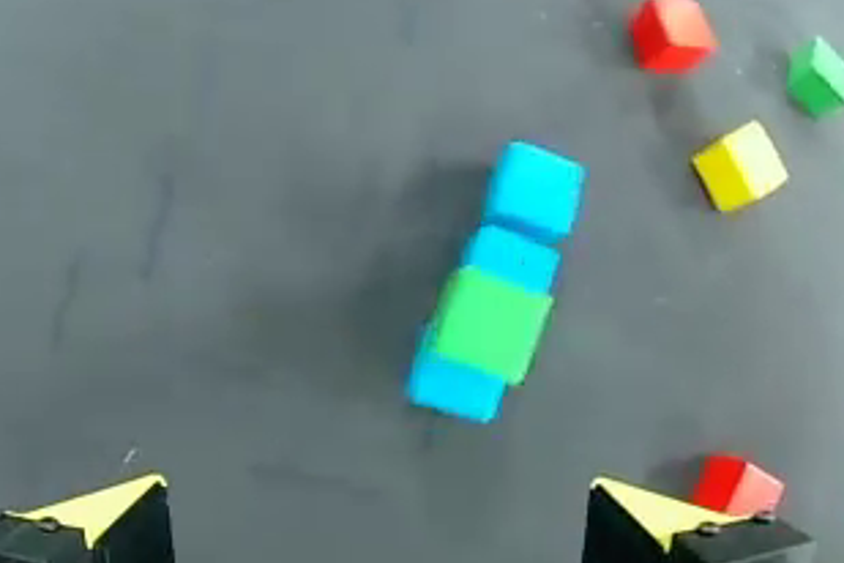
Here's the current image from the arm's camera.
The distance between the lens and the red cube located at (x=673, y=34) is 233 millimeters.
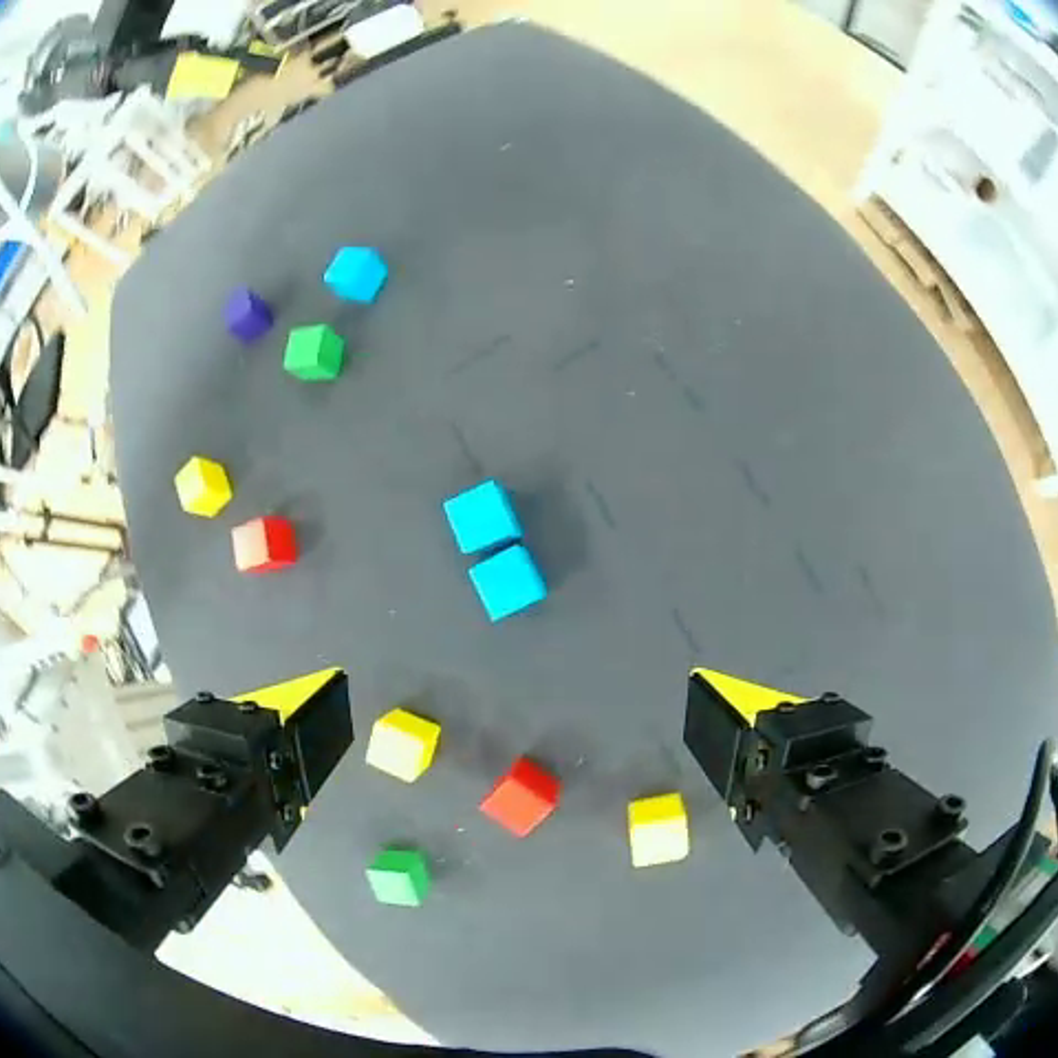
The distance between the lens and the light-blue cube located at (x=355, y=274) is 284 millimeters.
